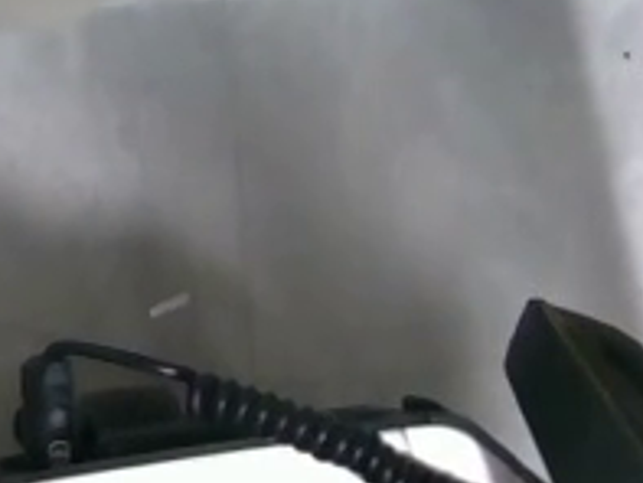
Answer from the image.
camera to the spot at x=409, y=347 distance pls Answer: 74.4 cm
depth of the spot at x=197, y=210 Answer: 67.5 cm
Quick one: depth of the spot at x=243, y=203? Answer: 68.7 cm
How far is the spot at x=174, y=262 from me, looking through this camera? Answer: 67.3 cm
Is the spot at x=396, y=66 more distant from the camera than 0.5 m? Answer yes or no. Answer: yes
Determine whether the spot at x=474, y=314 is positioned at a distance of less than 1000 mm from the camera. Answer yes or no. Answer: yes
